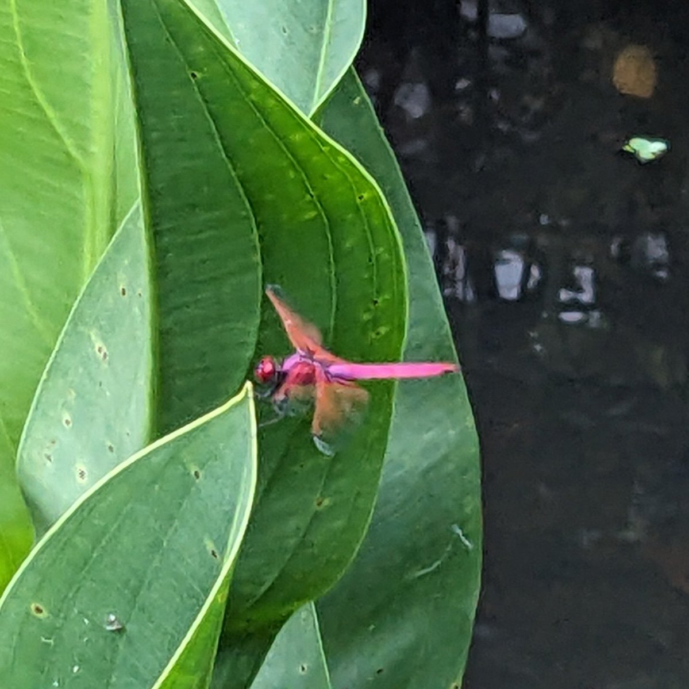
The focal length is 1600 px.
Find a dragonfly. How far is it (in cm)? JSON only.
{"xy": [326, 378], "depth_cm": 32.6}
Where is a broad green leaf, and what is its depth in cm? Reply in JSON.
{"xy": [92, 383], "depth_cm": 35.6}
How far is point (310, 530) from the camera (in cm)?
34.7
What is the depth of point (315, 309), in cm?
32.1
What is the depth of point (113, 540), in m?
0.29
